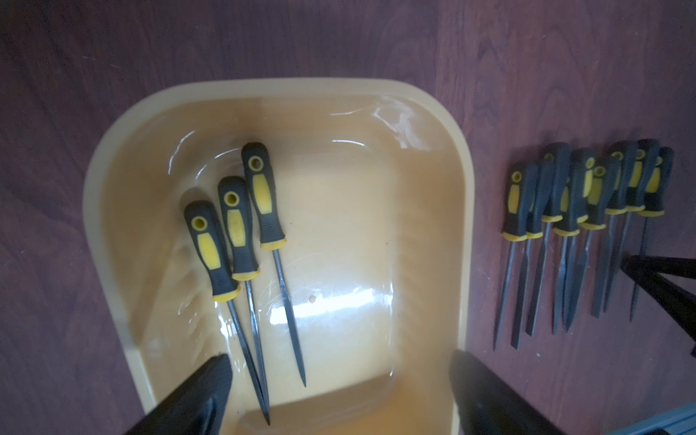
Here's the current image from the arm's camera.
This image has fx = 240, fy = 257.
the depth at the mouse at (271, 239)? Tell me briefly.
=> No mouse in view, so I can't say.
Find the shallow yellow plastic storage box and give the pixel.
=> (467, 196)
Hey, which is nearer the camera, point (609, 293) or point (114, 343)? Answer in a sentence.
=> Of point (609, 293) and point (114, 343), the lower depth value goes to point (114, 343).
